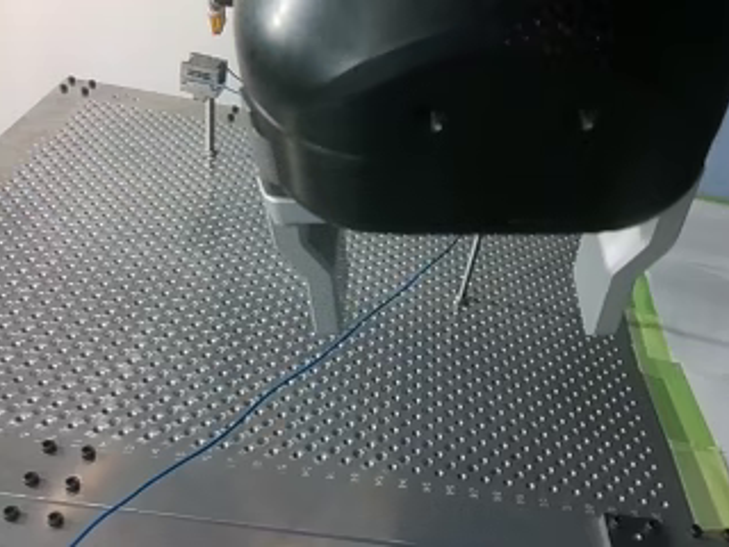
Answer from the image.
How much is the distance from point [140, 110] to the perforated table at [92, 283]? (in millimetres) Number only. Answer: 411
From the camera's point of view, which is nearer: the thin post at [470, 272] or point [140, 110]? Answer: thin post at [470, 272]
Answer this for the image: the perforated table at [92, 283] closer to the camera than point [215, 427]? True or false? Answer: false
Estimate the distance between the camera and point [39, 290]. (in millimetres) Number only. Answer: 693
I need to know which of point [361, 436] and point [105, 33] is farther from the camera. Answer: point [105, 33]
How far away does point [479, 370] sit from the point where this was shot? (in millimetres) Number only. Answer: 686
Give me the direct distance from point [105, 33] to the thin post at [470, 272]. (in millimetres) Number only. Answer: 1121
So how far is point [215, 427] from point [361, 436]? (in millimetres) Number only. Answer: 123
